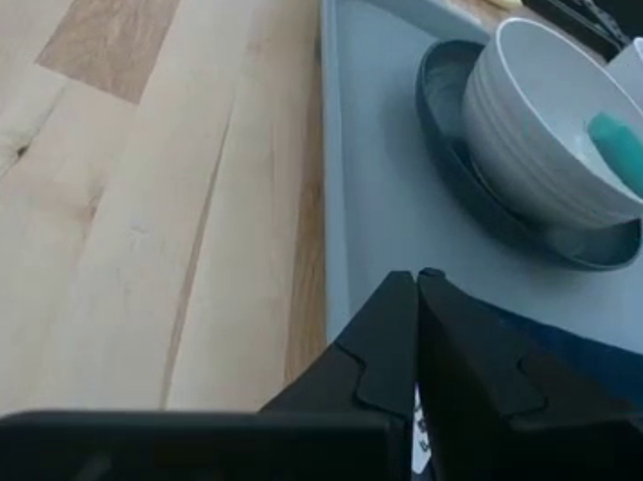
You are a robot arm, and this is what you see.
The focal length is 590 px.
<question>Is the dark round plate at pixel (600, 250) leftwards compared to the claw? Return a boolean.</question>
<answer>False</answer>
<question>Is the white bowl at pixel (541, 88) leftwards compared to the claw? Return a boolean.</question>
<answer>False</answer>
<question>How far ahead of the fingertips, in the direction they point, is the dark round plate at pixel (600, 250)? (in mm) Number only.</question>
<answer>249</answer>
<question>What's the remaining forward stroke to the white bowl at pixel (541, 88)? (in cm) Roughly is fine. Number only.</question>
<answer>32</answer>
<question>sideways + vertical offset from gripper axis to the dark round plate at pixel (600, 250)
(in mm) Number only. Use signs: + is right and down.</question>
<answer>(149, 115)</answer>
